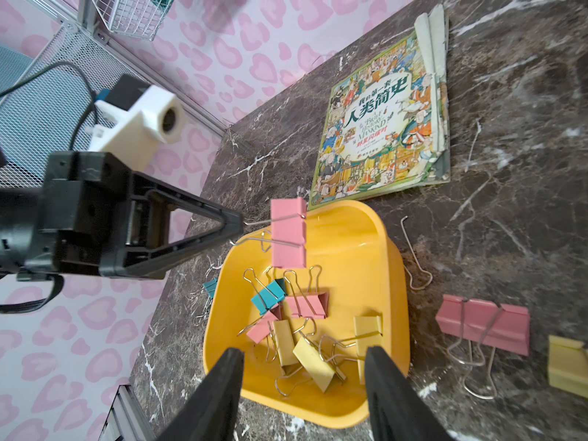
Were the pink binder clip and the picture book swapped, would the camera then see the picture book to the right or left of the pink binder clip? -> Left
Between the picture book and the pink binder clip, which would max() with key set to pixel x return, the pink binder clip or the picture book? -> The picture book
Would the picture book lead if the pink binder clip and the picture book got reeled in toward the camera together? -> No
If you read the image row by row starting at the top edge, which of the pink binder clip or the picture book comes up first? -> The picture book
